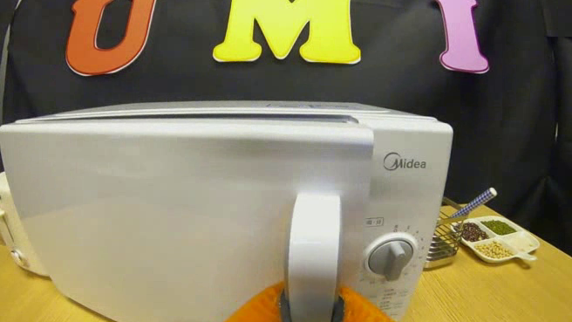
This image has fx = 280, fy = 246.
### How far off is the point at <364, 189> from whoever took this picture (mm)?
130

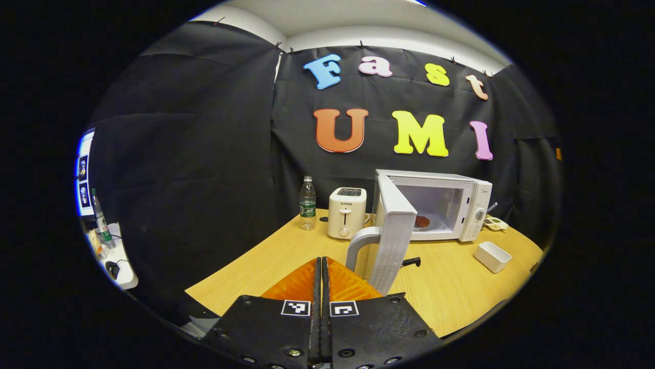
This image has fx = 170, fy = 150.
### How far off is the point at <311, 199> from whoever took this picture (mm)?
570

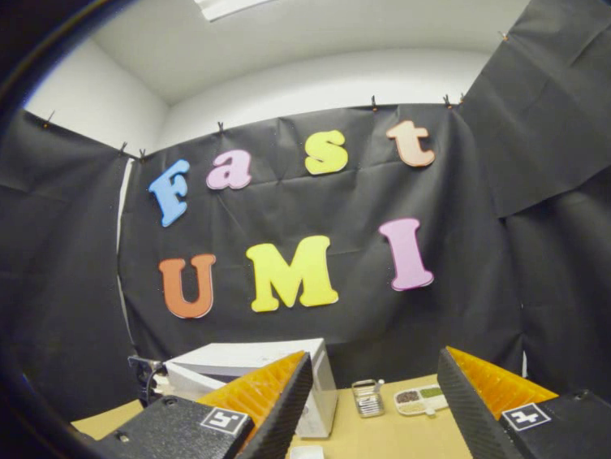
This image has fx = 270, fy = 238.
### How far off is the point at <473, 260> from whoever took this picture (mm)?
874

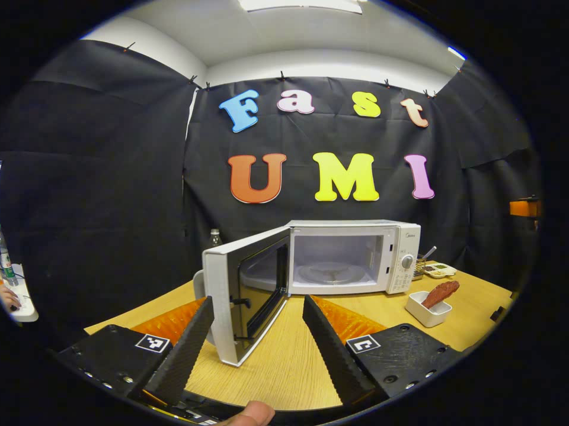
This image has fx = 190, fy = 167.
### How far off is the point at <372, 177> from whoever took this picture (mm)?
921

